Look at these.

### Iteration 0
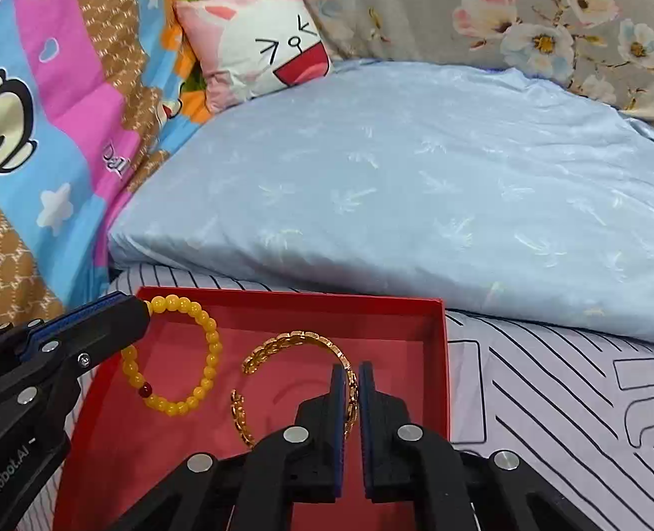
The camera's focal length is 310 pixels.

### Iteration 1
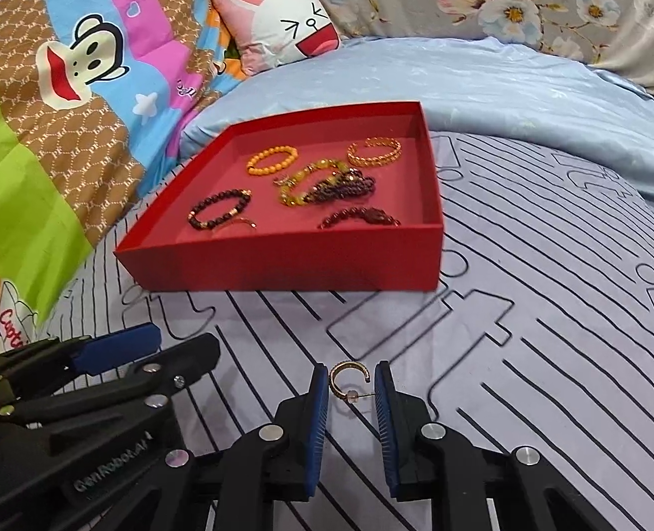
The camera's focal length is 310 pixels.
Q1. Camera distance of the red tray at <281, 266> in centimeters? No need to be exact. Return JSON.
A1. {"answer_cm": 19}

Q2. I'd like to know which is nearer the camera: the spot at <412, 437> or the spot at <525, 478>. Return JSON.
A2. {"answer": "spot at <525, 478>"}

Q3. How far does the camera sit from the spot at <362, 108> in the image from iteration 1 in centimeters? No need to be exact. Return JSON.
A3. {"answer_cm": 33}

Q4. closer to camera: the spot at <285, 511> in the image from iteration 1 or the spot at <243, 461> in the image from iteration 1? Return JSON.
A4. {"answer": "spot at <243, 461> in the image from iteration 1"}

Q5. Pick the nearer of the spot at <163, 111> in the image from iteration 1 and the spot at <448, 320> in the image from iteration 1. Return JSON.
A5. {"answer": "spot at <448, 320> in the image from iteration 1"}

